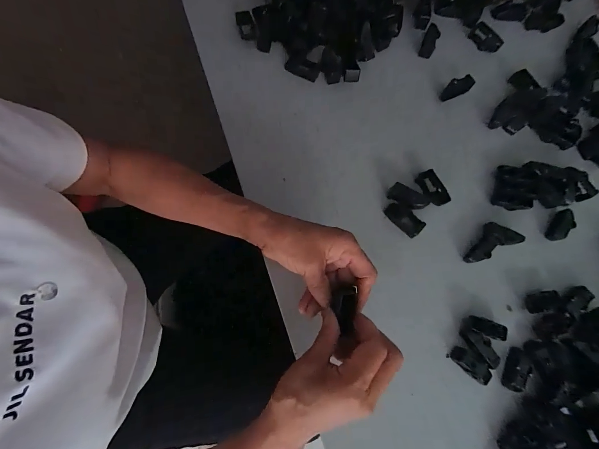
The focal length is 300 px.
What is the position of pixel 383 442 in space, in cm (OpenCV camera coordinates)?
(8.8, 22.7, 30.8)

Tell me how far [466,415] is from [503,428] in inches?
1.57

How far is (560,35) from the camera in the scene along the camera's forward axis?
1.559ft

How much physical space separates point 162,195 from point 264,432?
24.6 cm

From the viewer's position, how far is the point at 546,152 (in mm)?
415

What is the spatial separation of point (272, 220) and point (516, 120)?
1.284ft

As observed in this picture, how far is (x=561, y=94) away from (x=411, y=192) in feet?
0.921

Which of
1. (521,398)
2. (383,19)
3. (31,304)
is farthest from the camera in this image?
(383,19)

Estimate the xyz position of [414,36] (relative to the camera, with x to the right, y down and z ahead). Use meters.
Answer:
(0.177, -0.289, 0.455)

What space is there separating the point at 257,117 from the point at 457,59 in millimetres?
316

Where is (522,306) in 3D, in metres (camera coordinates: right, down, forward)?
(0.272, 0.100, 0.361)

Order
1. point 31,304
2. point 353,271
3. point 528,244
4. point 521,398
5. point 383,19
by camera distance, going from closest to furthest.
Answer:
point 31,304, point 353,271, point 521,398, point 528,244, point 383,19

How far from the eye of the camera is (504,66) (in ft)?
1.484

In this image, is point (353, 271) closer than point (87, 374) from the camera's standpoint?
No

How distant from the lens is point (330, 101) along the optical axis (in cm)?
42.8

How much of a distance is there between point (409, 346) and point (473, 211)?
195mm

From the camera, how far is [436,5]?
0.459m

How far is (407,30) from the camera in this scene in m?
0.454

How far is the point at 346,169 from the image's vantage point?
40.7 centimetres

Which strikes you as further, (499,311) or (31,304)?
(499,311)

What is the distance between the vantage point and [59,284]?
8.41 inches

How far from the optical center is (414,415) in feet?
1.047

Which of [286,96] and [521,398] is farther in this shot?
[286,96]
